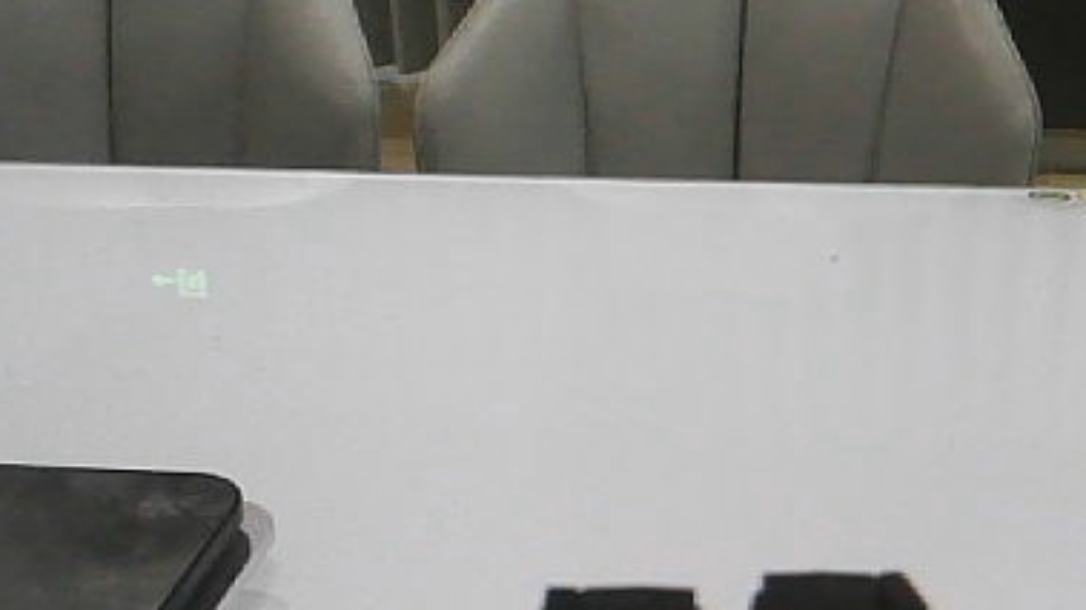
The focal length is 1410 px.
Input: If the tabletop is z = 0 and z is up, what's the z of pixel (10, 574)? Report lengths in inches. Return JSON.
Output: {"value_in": 1.5}
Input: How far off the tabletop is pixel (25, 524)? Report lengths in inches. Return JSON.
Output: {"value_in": 1.5}
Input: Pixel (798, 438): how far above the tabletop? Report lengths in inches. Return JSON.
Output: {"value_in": 0.0}
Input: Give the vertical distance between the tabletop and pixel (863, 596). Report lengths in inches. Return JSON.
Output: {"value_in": 7.9}
